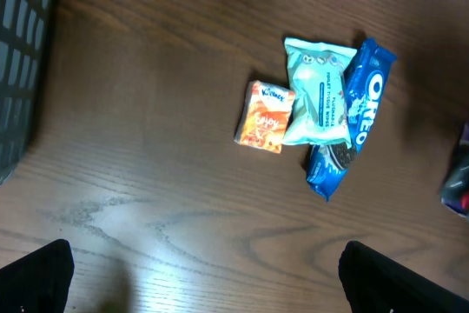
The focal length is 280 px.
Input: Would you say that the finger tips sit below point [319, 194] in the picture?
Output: Yes
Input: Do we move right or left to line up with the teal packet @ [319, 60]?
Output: Right
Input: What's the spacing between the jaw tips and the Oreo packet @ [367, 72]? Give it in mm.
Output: About 326 millimetres
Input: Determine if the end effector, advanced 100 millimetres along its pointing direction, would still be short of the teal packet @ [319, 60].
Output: Yes
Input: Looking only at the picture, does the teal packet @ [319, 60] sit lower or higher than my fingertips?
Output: Higher
